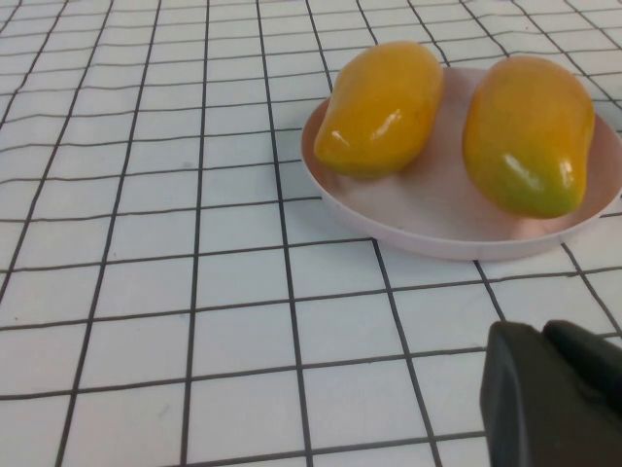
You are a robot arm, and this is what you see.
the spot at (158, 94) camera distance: 449 millimetres.
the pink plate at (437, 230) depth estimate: 319 millimetres.
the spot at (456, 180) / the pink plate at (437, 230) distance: 46 millimetres.
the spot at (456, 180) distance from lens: 349 millimetres.
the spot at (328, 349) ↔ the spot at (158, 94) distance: 273 millimetres.
